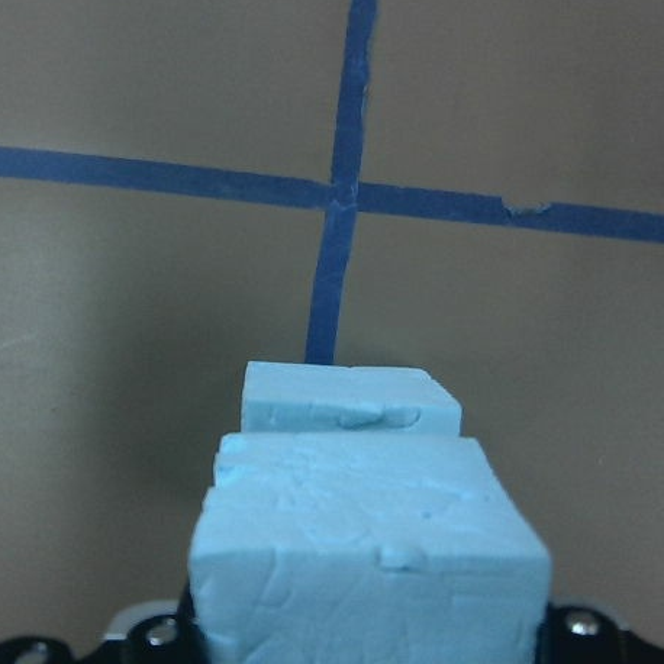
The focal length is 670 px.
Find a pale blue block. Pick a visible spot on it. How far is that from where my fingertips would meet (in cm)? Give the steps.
Where the fingertips would meet: at (348, 559), depth ≈ 16.0 cm
Pale blue block: at (284, 396), depth ≈ 17.8 cm
Ahead = object depth - fingertip depth = 17.8 - 16.0 = 1.8 cm
Right of the fingertips ≈ -1.6 cm
Down from the fingertips ≈ -3.7 cm
Distance = sqrt(ahead^2 + right^2 + down^2) = sqrt(1.8^2 + (-1.6)^2 + (-3.7)^2) = 4.4 cm
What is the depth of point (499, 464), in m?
0.238
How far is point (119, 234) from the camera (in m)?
0.228
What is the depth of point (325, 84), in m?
0.223
